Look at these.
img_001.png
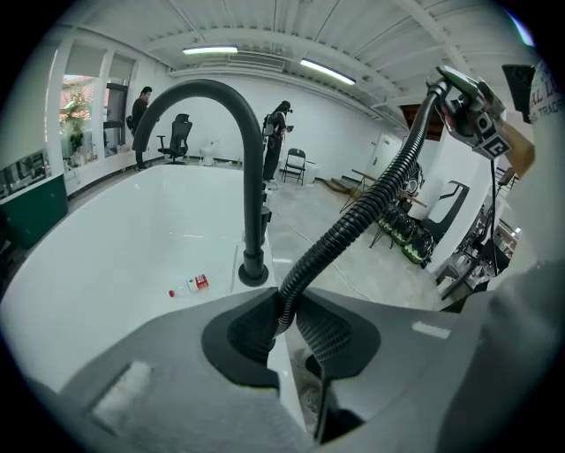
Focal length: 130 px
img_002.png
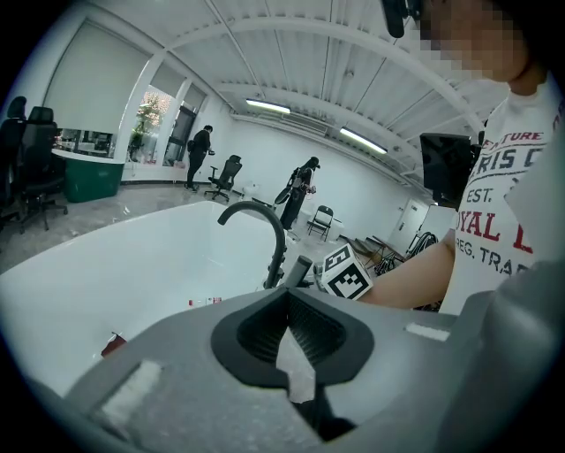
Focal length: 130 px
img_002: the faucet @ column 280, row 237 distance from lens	33 cm
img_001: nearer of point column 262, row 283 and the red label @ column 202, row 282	point column 262, row 283
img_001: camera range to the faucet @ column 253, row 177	15 cm
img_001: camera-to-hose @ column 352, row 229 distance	9 cm
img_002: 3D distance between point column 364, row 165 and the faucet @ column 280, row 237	447 cm
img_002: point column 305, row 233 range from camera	323 cm
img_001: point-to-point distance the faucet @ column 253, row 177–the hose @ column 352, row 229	12 cm
